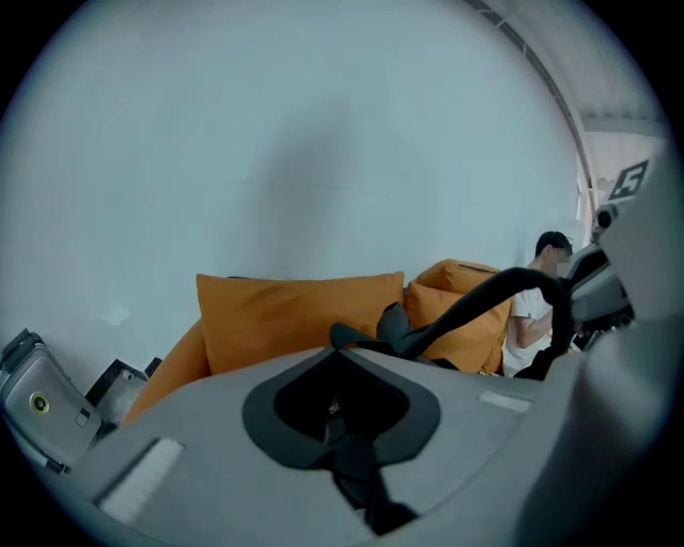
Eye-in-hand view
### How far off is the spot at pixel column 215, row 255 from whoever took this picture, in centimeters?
about 43.9 cm

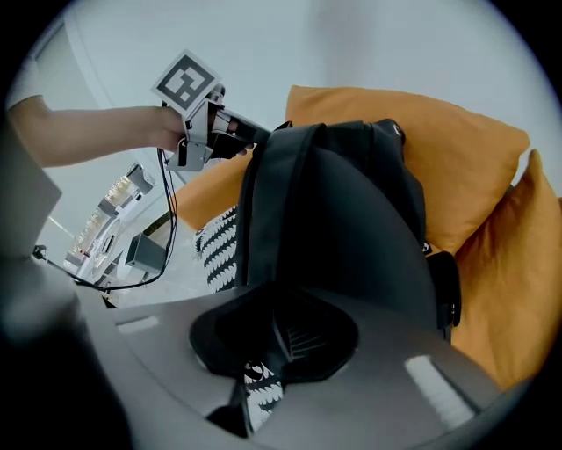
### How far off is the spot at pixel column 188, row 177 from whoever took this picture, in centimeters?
about 104.8 cm

